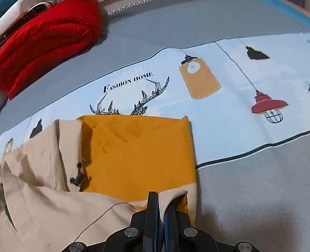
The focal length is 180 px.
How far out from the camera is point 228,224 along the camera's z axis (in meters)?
0.18

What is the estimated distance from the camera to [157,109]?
0.32m

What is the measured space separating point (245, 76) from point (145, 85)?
0.21 m

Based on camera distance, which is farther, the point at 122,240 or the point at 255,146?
the point at 255,146

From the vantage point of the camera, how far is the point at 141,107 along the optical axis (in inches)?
13.32

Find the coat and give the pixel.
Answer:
[42,213]

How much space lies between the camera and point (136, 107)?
1.127 ft

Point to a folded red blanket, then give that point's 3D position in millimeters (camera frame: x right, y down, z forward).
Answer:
(48, 39), at (-411, -352, 552)

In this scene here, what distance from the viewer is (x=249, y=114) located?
0.847ft

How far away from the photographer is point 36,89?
1.995 ft

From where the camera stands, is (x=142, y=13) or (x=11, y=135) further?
(x=142, y=13)

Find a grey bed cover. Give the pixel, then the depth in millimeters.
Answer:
(287,190), 172 millimeters

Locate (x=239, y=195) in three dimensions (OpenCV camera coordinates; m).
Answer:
(0.106, 0.083, 0.192)

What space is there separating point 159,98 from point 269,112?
0.20m

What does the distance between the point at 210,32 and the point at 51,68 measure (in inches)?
25.45

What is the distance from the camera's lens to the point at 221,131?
25.6 cm

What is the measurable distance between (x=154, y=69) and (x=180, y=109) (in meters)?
0.15

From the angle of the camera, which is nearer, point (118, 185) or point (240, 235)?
point (240, 235)

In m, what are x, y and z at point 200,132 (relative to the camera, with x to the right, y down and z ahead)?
(0.069, 0.010, 0.266)

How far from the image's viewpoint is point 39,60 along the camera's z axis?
60.9 cm
